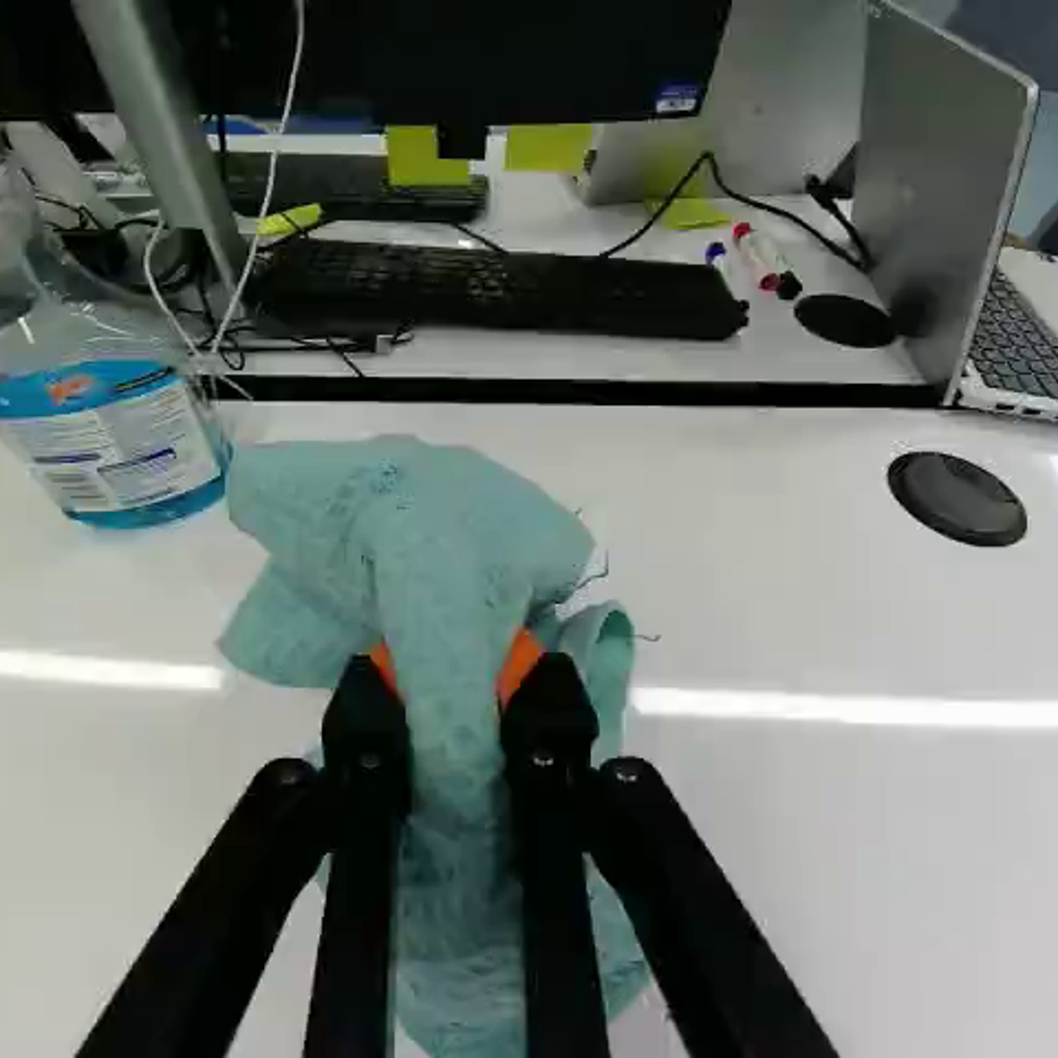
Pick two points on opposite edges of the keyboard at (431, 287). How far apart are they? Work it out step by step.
Actual span ≈ 43.8 cm
Edge pixels: (250, 284), (730, 294)
Apparent span = √((730 − 250)² + (294 − 284)²) = 480 px
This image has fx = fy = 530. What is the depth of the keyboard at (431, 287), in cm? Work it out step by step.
Distance from the camera = focal length × actual span ÷ apparent span = 530 × 43.8 ÷ 480 = 48.4 cm
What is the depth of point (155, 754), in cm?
27.2
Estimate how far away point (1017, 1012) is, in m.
0.205
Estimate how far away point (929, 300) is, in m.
0.424
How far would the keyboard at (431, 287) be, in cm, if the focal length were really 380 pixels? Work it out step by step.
Distance from the camera = focal length × actual span ÷ apparent span = 380 × 43.8 ÷ 480 = 34.7 cm
